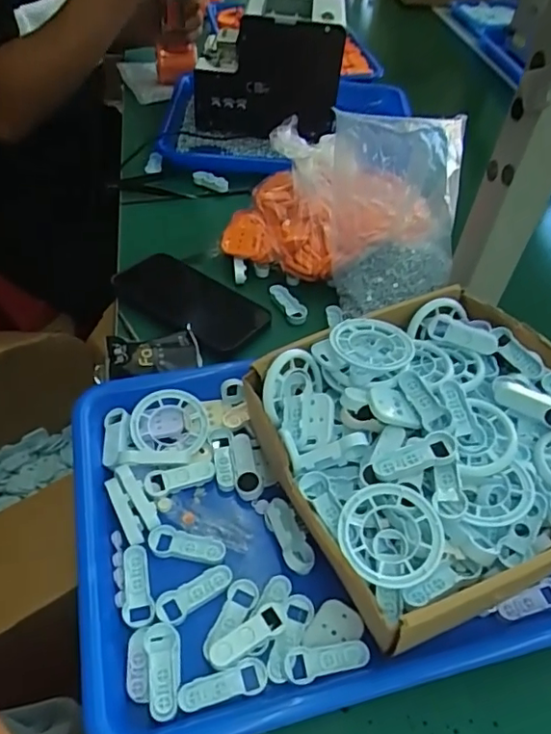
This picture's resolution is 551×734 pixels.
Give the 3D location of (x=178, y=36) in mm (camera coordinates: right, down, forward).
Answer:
(-133, -454, 778)

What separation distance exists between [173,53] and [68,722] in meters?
0.78

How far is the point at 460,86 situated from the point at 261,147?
0.80m

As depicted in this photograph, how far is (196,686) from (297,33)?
24.00 inches

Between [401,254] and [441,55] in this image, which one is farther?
[441,55]

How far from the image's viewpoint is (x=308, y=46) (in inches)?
24.02

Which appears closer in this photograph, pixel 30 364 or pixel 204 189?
pixel 204 189

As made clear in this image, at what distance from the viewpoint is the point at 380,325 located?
40.1 centimetres

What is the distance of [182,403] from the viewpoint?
438mm

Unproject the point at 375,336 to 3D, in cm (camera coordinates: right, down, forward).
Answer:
(7.0, -2.1, 39.8)

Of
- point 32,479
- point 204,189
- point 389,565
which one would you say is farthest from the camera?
point 32,479

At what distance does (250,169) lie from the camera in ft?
2.11

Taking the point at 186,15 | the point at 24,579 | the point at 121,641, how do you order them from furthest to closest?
1. the point at 186,15
2. the point at 24,579
3. the point at 121,641

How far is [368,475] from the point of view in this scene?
13.41 inches

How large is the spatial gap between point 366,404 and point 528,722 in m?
0.20

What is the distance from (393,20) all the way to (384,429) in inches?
44.62

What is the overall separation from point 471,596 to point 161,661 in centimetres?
17.9

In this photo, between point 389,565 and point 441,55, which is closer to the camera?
point 389,565

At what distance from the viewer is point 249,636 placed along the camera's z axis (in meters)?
0.33

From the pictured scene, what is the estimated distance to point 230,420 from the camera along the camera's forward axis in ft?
1.44

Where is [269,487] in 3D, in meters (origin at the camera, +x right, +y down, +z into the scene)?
(-0.005, 0.087, 0.409)

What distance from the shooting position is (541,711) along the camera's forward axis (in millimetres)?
325

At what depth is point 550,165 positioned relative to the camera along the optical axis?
40.0 cm
